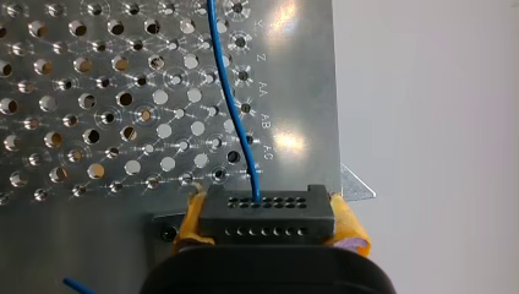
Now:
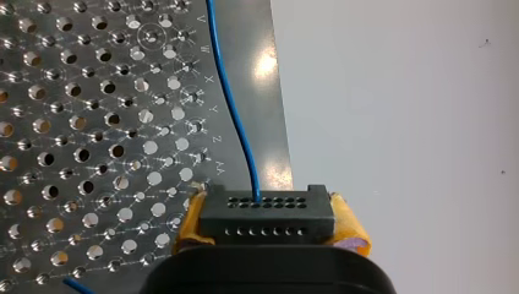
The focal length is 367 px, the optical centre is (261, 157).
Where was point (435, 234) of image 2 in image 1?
[475, 177]
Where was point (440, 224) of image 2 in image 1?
[481, 168]
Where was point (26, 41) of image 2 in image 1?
out of view
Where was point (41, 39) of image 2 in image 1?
out of view
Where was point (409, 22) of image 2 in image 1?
out of view
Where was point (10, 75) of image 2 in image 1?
out of view
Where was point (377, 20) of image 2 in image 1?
out of view
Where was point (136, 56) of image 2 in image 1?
out of view
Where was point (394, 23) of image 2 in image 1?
out of view
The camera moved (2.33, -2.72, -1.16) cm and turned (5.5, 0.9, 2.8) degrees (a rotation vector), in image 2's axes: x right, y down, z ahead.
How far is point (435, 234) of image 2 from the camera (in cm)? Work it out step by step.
Same point in image 1: (475, 177)
Lens distortion: small
Without the rotation = (475, 177) rotated by (-5.5, -0.9, -2.8) degrees = (471, 202)
Disparity in x = 471 − 435 = 36 px
Pixels from centre = 471 − 261 = 210 px
Depth = (focal length × move right − pixels from centre × move ahead) ÷ disparity = (367 × 2.33 − 210 × (-1.16)) ÷ 36 = (855.11 − (-243.6)) ÷ 36 = 1098.71 ÷ 36 = 30.5 cm
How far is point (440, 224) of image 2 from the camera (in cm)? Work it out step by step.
Same point in image 1: (481, 168)
Lens distortion: small
Without the rotation = (481, 168) rotated by (-5.5, -0.9, -2.8) degrees = (476, 193)
Disparity in x = 476 − 440 = 36 px
Pixels from centre = 476 − 261 = 215 px
Depth = (focal length × move right − pixels from centre × move ahead) ÷ disparity = (367 × 2.33 − 215 × (-1.16)) ÷ 36 = (855.11 − (-249.4)) ÷ 36 = 1104.51 ÷ 36 = 30.7 cm
